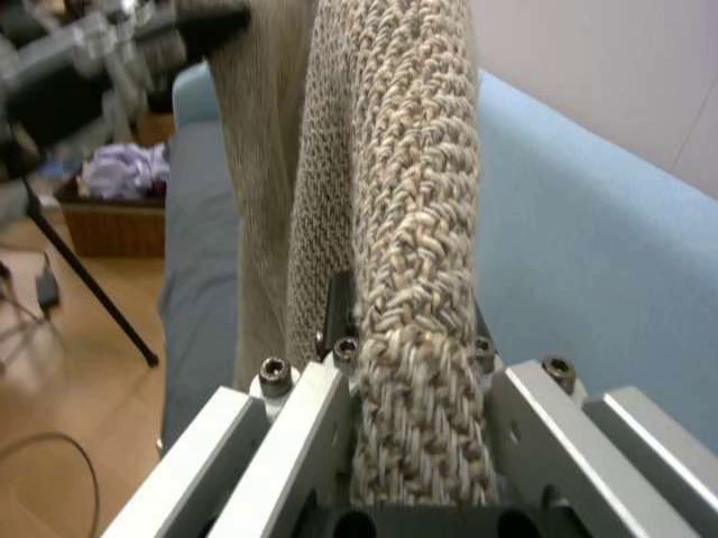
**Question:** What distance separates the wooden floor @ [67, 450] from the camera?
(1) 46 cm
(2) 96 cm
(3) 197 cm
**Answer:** 2

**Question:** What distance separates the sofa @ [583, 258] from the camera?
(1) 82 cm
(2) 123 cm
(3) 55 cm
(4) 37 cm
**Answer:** 3

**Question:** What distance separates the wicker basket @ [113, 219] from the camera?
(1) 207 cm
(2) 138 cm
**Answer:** 2

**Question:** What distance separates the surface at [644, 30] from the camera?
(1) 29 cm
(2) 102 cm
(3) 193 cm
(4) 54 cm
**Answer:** 4

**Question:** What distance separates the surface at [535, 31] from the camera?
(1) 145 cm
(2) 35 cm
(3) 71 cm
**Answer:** 3

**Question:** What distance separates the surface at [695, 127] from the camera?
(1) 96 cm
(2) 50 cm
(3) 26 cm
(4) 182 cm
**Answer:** 2

